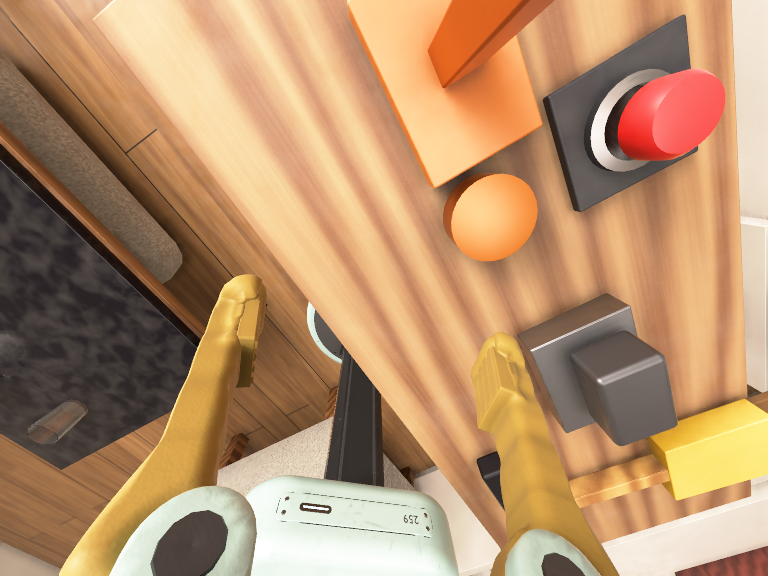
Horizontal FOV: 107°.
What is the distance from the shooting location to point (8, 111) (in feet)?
2.378

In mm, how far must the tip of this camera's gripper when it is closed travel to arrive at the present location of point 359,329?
170

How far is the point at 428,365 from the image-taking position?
0.324 m

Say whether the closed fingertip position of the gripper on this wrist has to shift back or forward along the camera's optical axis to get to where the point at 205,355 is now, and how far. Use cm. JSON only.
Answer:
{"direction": "back", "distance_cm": 5.5}

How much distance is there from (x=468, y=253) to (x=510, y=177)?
65 mm

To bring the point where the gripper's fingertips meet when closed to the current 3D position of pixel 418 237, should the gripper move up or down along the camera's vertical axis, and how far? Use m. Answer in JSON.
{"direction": "up", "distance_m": 0.067}

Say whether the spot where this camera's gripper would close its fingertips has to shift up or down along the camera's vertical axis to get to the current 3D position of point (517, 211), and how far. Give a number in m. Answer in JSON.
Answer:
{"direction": "up", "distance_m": 0.081}

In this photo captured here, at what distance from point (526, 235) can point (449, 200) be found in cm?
7.0

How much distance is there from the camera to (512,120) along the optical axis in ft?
0.680

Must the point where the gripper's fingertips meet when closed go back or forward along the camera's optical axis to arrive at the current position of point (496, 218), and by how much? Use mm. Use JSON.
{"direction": "forward", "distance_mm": 92}

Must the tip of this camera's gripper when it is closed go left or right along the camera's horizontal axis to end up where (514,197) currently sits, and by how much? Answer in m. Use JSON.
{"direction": "right", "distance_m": 0.106}

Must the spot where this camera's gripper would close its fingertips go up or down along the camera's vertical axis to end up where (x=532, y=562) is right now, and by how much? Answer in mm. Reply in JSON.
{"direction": "down", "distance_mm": 31}

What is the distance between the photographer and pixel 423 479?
60.00 inches

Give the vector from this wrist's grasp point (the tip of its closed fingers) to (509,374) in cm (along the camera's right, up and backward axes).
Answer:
(5.2, -1.4, 2.4)

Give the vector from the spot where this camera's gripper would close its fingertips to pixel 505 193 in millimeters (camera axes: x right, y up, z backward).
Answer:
(98, 94, -86)

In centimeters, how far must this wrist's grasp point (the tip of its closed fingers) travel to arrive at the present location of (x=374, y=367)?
20.1

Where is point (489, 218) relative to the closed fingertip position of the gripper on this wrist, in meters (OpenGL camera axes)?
(0.088, 0.076, -0.092)

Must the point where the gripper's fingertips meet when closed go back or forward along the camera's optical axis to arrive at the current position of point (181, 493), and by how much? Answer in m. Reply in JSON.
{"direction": "back", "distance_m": 0.084}

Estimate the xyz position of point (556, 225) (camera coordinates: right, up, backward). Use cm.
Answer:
(16.1, 5.8, -26.4)
